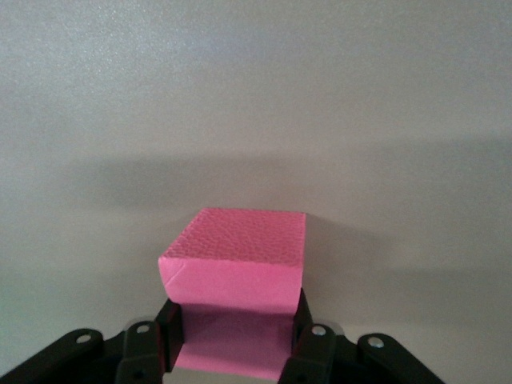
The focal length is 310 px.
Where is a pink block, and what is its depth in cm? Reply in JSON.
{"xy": [232, 268], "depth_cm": 12.2}
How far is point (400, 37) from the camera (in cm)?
14.0
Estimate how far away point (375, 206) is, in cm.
16.6
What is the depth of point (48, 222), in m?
0.20
